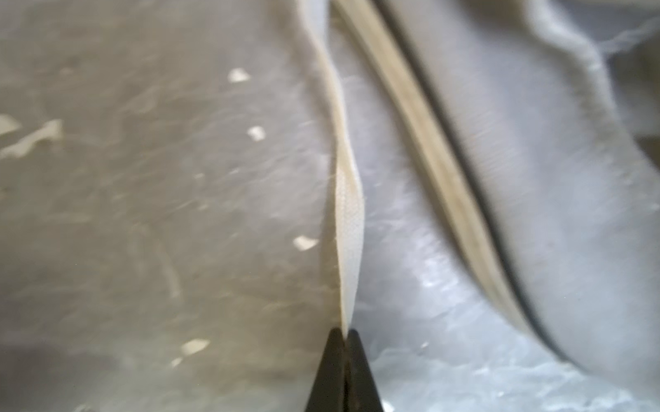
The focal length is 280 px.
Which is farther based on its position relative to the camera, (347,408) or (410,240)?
(410,240)

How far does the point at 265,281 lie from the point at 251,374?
0.113 ft

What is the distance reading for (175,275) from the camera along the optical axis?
0.10m

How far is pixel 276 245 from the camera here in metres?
0.10

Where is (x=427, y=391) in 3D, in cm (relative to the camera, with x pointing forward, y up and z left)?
(10.5, -6.4, -3.6)

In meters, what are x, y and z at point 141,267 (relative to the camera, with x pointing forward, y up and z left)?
(0.102, -0.020, 0.066)

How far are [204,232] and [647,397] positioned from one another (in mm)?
169

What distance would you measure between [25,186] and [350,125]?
114 millimetres

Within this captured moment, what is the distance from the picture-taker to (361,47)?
0.08 m

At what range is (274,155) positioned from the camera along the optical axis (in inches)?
3.65

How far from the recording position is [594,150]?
0.07 meters

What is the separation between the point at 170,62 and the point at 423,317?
0.387 feet

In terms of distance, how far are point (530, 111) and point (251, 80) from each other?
83mm

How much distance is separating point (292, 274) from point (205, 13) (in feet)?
0.28

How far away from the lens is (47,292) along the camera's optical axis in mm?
105

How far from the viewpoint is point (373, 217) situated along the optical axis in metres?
0.09

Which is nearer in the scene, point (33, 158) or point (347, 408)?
point (347, 408)

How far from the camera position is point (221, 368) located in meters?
0.11

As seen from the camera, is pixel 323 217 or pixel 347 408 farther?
pixel 323 217

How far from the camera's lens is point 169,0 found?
3.39 inches

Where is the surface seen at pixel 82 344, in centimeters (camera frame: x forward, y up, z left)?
(10.8, -4.7, 9.1)
